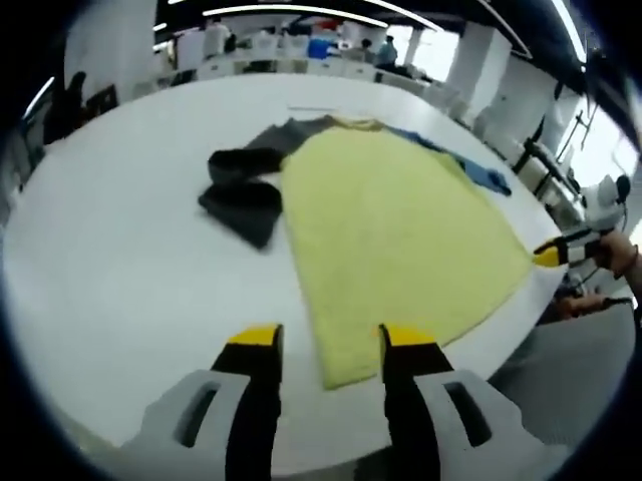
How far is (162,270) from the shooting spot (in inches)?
5.95

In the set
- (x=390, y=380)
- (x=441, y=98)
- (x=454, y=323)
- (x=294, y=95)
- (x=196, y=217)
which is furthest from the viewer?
(x=441, y=98)

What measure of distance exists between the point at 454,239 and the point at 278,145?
276 mm

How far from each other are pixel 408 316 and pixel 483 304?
0.339 ft

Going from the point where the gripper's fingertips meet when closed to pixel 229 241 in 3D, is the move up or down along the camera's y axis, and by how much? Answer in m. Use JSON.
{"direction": "up", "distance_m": 0.045}

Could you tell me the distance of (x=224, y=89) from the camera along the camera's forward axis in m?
0.54

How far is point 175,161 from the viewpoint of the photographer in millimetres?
253

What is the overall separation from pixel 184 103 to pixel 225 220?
573mm

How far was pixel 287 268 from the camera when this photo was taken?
0.18 meters

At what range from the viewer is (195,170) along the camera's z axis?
24.3cm

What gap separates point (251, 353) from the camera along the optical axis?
0.251 ft

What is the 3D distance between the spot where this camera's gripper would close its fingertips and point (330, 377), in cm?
5.0

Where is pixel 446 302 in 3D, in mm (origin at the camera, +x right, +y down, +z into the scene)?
(115, 65, 177)

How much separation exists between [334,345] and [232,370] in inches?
3.68

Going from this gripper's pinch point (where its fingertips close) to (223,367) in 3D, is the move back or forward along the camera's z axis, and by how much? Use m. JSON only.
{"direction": "back", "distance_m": 0.060}

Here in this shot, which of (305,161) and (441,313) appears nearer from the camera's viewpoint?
(441,313)

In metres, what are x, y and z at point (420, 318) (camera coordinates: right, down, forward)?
(0.081, 0.072, 0.164)

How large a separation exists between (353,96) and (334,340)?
27.80 inches

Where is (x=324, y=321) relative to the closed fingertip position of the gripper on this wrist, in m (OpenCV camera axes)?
(-0.001, 0.015, 0.029)

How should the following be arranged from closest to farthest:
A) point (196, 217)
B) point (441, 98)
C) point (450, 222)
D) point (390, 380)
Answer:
point (390, 380)
point (196, 217)
point (450, 222)
point (441, 98)

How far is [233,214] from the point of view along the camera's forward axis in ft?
0.63

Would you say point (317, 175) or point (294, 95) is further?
point (294, 95)

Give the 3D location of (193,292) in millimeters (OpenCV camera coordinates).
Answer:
(-113, 47, 147)

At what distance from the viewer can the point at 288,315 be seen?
153 mm

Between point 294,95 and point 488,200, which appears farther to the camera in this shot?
point 294,95

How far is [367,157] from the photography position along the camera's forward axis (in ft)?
1.03

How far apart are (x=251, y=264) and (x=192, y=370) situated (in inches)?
4.13
